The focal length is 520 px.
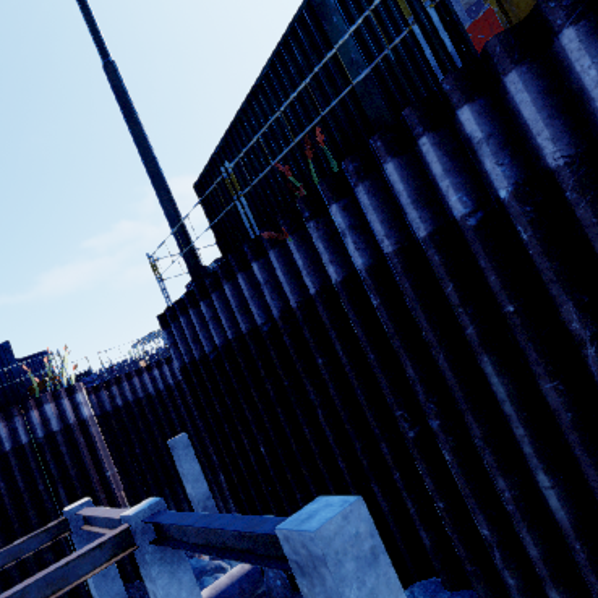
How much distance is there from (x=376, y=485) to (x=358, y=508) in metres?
2.86

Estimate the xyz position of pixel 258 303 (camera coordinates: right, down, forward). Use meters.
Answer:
(-0.68, 0.06, 8.34)

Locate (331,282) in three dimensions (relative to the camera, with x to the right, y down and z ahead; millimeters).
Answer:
(412, -235, 7110)

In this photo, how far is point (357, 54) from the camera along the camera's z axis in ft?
22.6

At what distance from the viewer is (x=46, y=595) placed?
24.4 ft

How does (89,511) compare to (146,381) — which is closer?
(89,511)

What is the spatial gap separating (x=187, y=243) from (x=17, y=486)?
10432 mm

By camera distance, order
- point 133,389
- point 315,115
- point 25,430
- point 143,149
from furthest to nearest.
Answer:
point 133,389
point 25,430
point 143,149
point 315,115

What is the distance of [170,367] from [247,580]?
14.0 meters

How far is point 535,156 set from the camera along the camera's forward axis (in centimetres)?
474

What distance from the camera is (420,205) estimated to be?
566cm

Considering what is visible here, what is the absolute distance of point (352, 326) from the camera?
23.1ft

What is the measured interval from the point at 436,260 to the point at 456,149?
114 cm

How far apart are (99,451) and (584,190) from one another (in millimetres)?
16715

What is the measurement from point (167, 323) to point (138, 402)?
12821mm

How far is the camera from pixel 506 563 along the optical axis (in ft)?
20.2

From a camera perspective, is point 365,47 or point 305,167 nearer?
point 365,47

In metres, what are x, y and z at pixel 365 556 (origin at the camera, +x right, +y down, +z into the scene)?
(0.55, 2.19, 4.56)

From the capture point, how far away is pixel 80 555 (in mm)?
7721

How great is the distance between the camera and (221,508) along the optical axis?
23057 millimetres

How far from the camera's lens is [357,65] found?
6.84 m

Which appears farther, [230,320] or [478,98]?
[230,320]

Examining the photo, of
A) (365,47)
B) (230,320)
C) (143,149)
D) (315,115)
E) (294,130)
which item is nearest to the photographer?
(365,47)
